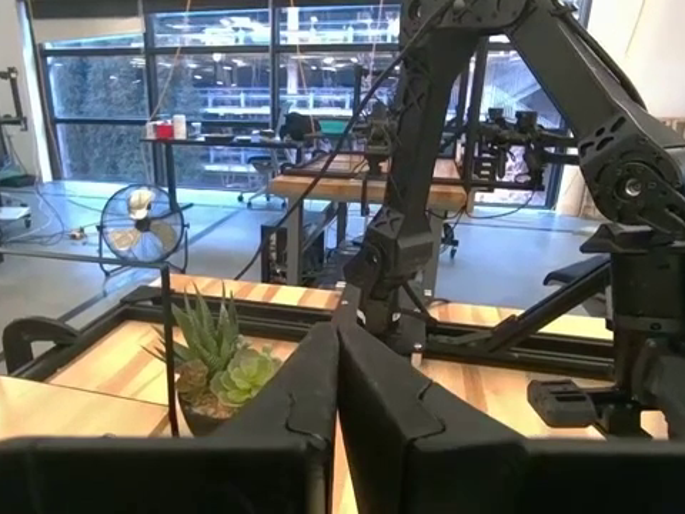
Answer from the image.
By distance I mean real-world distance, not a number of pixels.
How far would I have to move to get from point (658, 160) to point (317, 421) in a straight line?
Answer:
Looks like 35.9 cm.
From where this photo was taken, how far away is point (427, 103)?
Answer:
About 48.6 cm.
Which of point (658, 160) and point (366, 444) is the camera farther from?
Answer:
It would be point (658, 160).
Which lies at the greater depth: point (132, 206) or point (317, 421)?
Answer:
Point (132, 206) is the more distant one.
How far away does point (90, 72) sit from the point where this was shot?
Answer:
The depth is 442.6 cm.
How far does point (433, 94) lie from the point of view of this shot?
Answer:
The depth is 48.3 cm.
